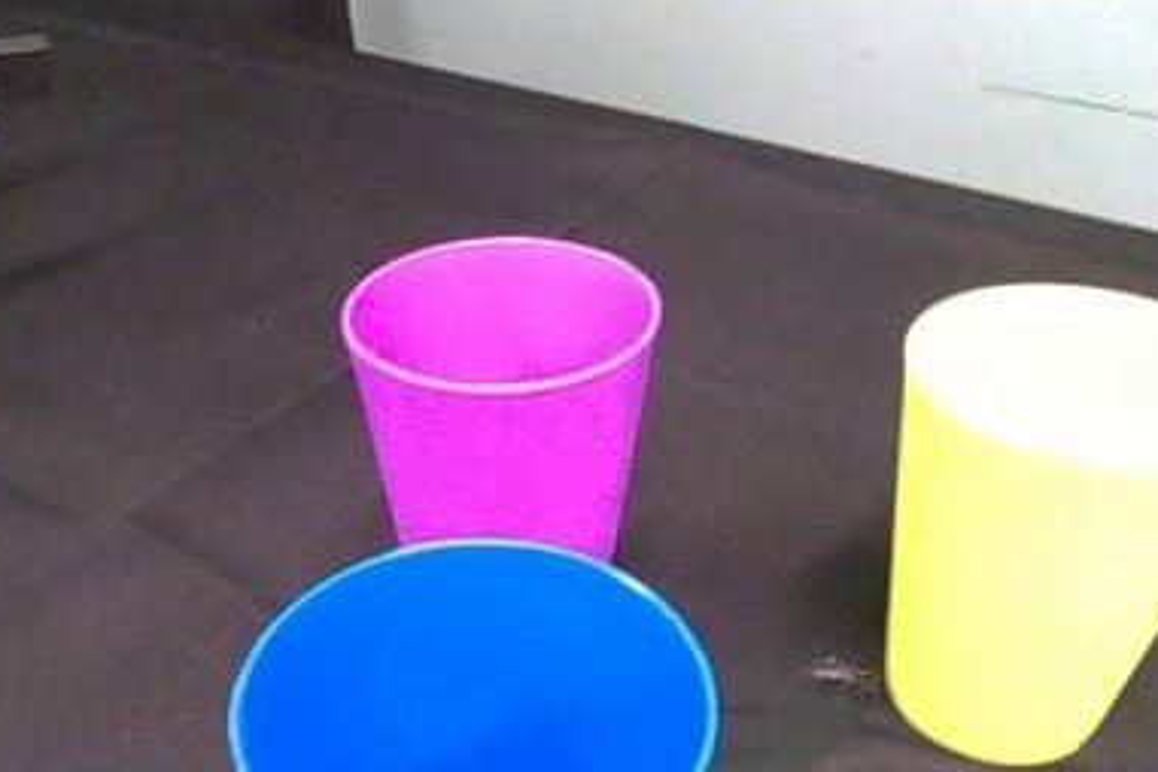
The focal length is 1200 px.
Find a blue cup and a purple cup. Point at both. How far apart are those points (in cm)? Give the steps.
Blue cup: at (478, 718), depth ≈ 19.9 cm
Purple cup: at (496, 351), depth ≈ 27.8 cm
Difference in the image plane ≈ 7.3 cm
Depth difference = 27.8 - 19.9 = 7.9 cm
Straight-line distance = √(difference in the image plane² + depth difference²) = √(7.3² + 7.9²) = 10.8 cm
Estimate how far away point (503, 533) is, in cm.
24.0
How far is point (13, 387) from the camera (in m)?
0.38
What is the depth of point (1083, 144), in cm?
67.6
